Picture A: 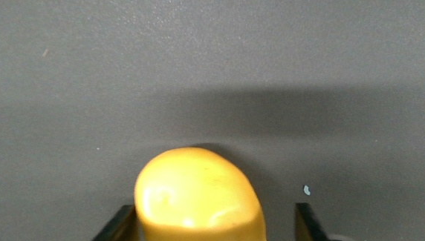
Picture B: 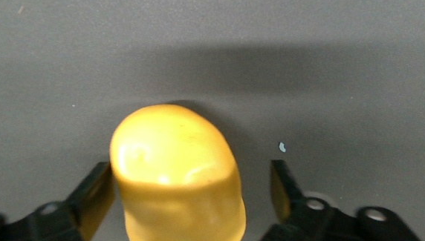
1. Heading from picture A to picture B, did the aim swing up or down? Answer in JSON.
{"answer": "down"}
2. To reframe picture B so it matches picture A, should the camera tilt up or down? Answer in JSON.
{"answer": "up"}
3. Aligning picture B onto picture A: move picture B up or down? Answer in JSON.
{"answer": "down"}
